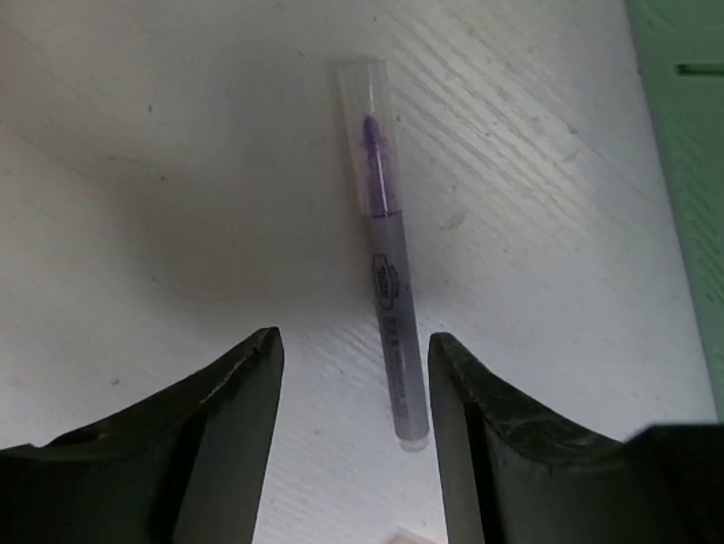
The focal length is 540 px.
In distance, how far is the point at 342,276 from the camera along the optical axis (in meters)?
0.161

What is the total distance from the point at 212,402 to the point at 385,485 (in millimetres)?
117

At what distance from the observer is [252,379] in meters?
0.116

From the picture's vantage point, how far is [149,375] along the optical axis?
0.172 m

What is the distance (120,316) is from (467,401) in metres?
0.117

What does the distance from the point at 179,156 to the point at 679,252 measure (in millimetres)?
150

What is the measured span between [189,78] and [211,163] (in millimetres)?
22

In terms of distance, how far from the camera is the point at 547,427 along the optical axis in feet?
0.262

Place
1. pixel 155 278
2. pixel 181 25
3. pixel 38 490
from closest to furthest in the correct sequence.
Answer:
pixel 38 490 → pixel 181 25 → pixel 155 278

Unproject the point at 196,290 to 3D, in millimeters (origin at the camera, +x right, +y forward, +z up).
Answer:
(-50, 162, -6)

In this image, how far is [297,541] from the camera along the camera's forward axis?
0.199 meters

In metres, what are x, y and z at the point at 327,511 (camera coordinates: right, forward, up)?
(-0.013, 0.194, -0.088)

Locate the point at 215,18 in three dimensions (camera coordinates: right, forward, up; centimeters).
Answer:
(-3.7, 13.6, 6.4)

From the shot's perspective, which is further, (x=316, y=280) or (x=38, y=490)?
(x=316, y=280)

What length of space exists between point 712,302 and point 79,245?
18.7 cm

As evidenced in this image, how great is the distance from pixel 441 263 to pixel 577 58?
6.6 centimetres

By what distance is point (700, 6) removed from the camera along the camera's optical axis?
4.36 inches

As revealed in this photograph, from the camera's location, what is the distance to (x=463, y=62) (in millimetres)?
141

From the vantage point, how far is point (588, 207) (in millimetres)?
156

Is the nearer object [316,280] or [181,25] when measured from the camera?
[181,25]

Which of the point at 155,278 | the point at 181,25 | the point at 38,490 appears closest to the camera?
the point at 38,490

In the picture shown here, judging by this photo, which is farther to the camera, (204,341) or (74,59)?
(204,341)

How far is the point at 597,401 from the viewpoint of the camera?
7.09 inches
